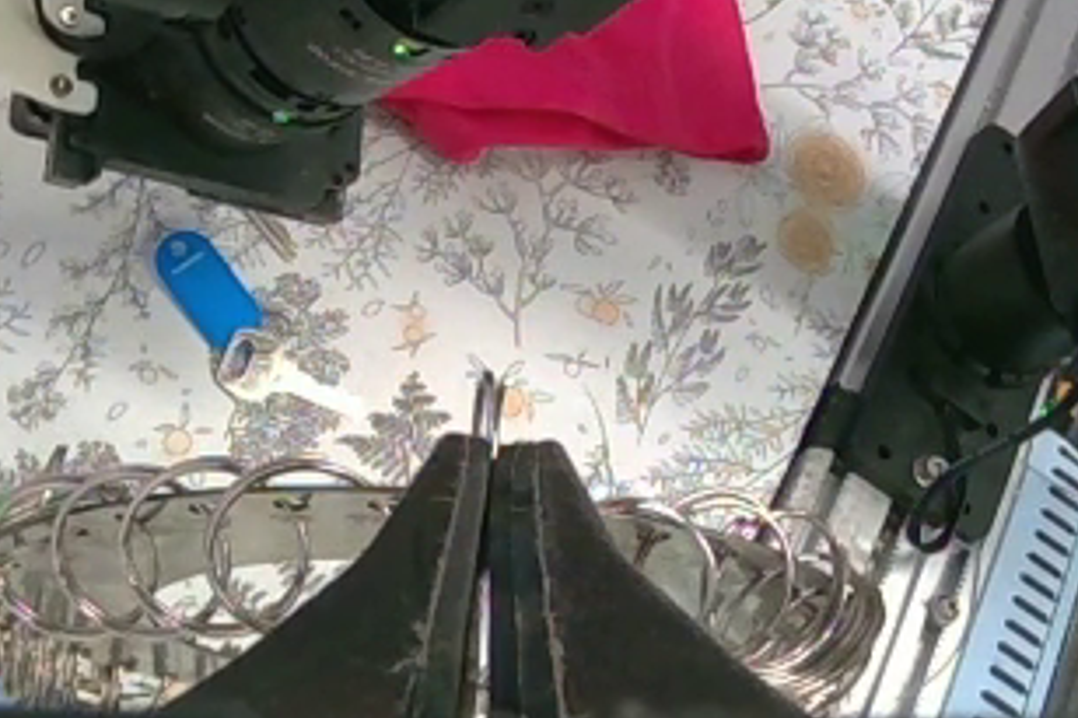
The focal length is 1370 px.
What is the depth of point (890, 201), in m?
0.612
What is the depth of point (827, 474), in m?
0.547
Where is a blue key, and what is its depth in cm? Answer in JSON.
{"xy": [201, 278], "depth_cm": 47.9}
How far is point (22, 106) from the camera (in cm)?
37.3
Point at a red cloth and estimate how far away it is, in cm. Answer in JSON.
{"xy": [659, 75], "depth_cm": 56.9}
